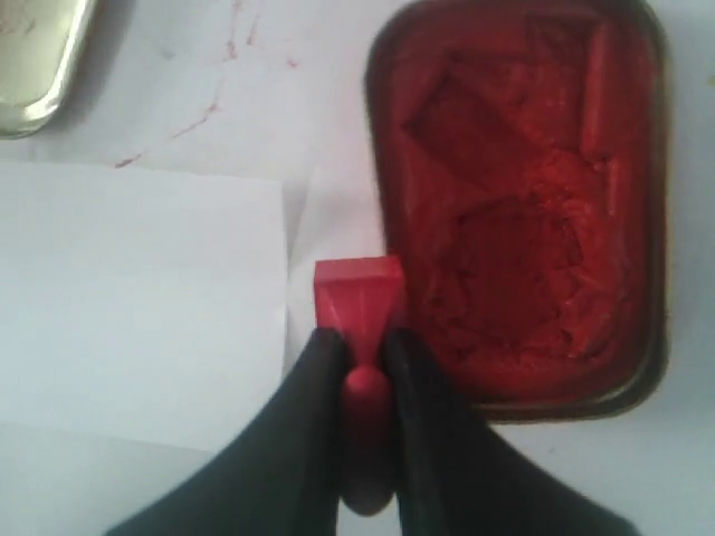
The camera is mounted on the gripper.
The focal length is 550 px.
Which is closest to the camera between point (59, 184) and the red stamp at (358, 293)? the red stamp at (358, 293)
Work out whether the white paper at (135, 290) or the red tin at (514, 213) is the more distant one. the white paper
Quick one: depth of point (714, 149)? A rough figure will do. about 17 cm
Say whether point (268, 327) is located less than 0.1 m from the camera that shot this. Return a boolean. false
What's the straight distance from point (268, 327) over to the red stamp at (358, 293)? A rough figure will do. about 9 cm
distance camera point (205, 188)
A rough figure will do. about 19 cm
